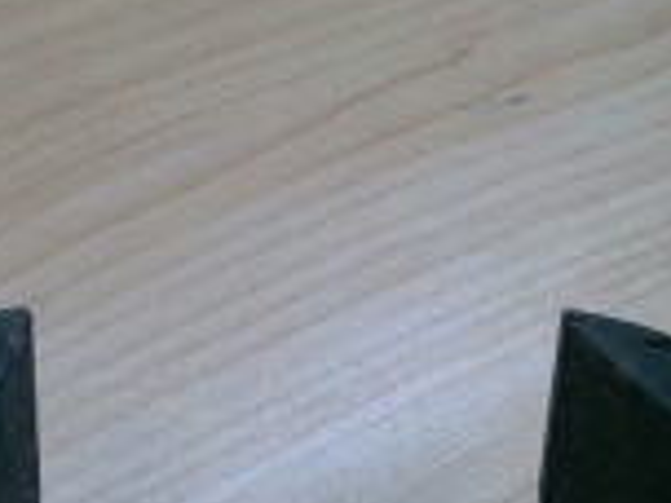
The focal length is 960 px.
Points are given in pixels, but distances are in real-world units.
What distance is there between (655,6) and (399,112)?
92 millimetres

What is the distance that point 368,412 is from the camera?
0.180m

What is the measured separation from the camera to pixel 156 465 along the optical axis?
0.165 meters

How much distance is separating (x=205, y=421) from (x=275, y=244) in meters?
0.046

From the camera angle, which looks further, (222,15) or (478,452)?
(222,15)

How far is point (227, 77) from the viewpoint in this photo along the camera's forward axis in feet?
0.784

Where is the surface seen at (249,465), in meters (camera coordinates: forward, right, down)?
(0.169, -0.016, 0.038)

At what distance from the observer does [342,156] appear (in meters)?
0.225

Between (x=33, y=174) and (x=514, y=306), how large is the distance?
107mm

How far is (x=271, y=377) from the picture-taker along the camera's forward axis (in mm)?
182

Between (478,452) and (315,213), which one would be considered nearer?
(478,452)

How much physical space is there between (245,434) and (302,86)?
100mm

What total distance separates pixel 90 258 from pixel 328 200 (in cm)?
5.4

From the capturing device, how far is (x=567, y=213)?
223 mm

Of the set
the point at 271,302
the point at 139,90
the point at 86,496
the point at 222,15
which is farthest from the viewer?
the point at 222,15

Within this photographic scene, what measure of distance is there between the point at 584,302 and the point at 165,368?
0.290 feet

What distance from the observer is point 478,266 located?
0.209 metres

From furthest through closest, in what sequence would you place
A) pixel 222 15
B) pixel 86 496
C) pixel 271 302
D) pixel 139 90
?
pixel 222 15
pixel 139 90
pixel 271 302
pixel 86 496

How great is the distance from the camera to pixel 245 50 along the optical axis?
247mm

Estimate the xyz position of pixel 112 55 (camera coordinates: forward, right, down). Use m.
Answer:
(0.239, -0.056, -0.049)

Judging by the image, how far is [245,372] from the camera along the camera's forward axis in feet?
0.595

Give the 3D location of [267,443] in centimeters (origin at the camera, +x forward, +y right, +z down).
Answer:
(17.2, -1.3, 3.5)

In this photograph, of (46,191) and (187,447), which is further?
(46,191)
